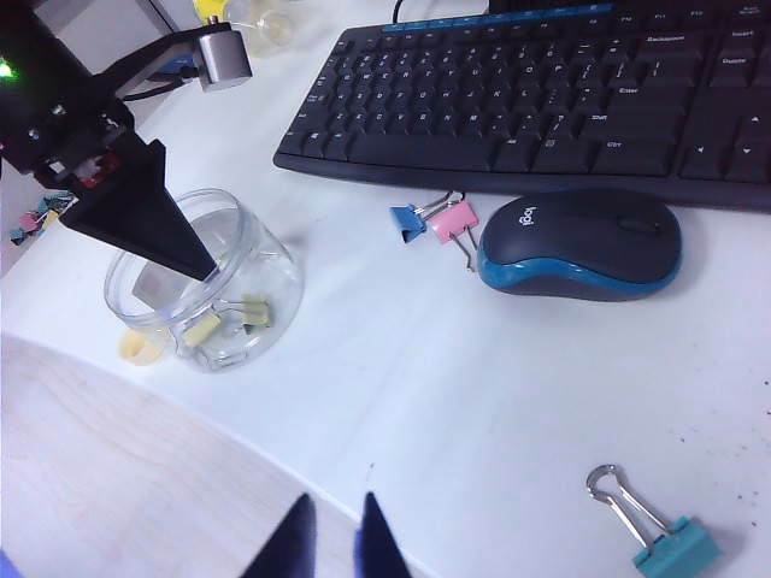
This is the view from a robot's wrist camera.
the mouse est. width - 5.4 cm
nearest to cam (the mouse|the pink clip at (434,222)) - the mouse
more distant of the teal clip at (681,552) / the keyboard - the keyboard
